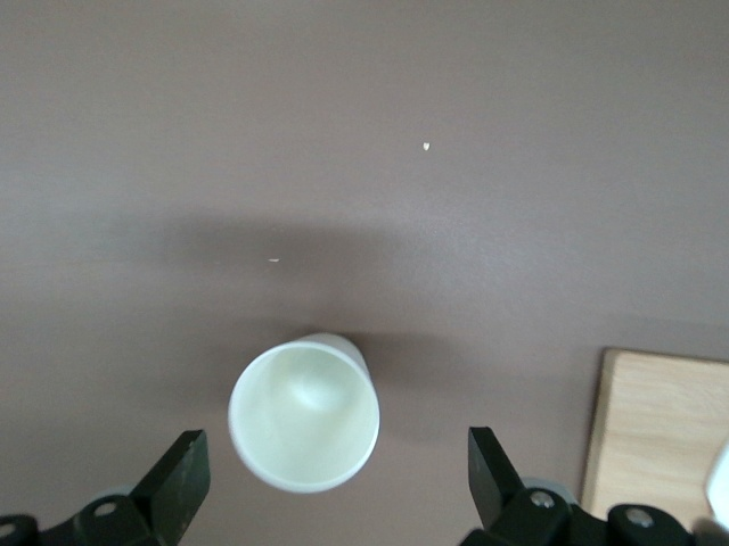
What is the depth gap between the gripper fingertips and the wooden cutting board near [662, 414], along the approach direction only? Answer in a sentence.
Answer: The remaining forward travel before the fingers are even with the wooden cutting board is 10.9 cm.
How far sideways must you move the gripper to be aligned with the wooden cutting board? Answer in a sentence.
Answer: The off-center distance of the wooden cutting board from the gripper centerline is 20.0 cm to the right.
